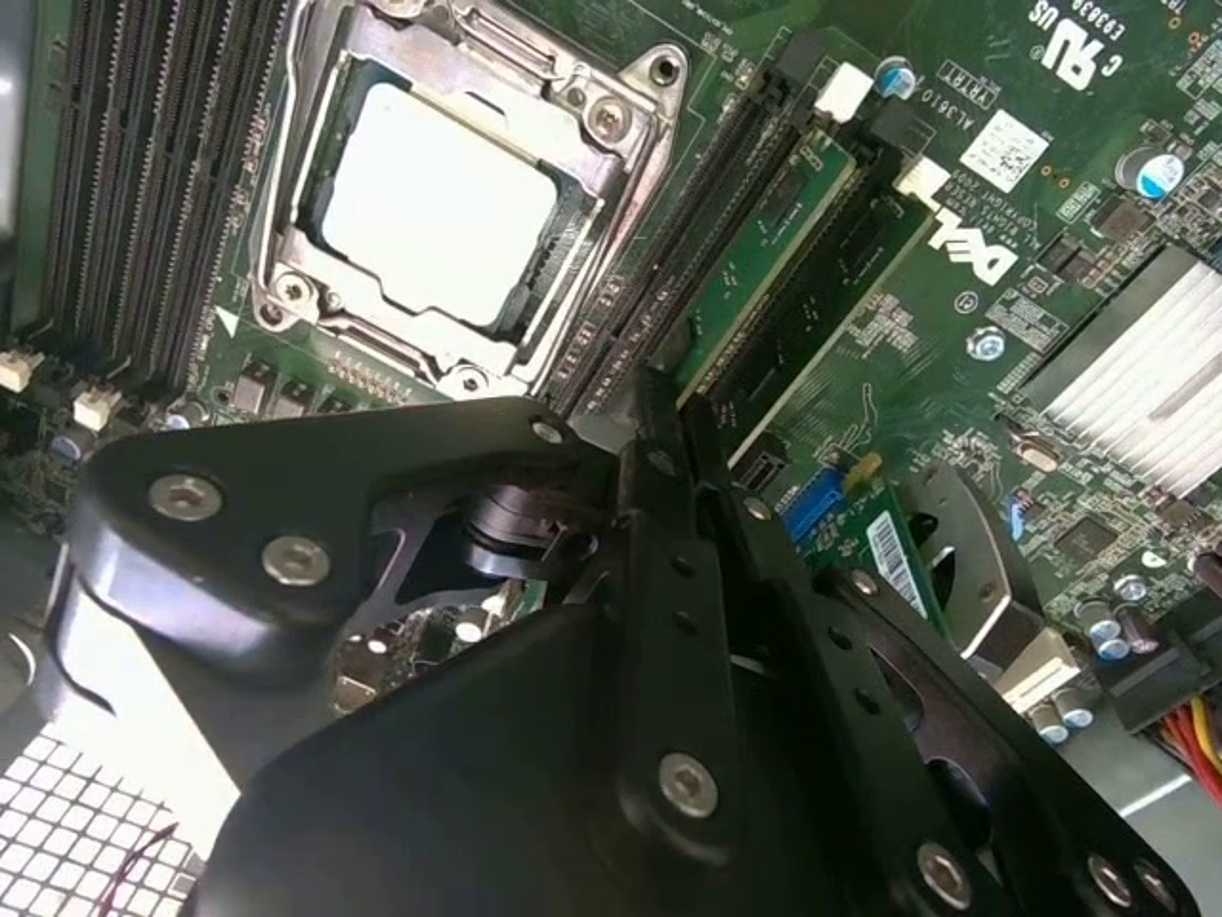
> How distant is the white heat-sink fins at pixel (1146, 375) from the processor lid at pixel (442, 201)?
15.4 centimeters.
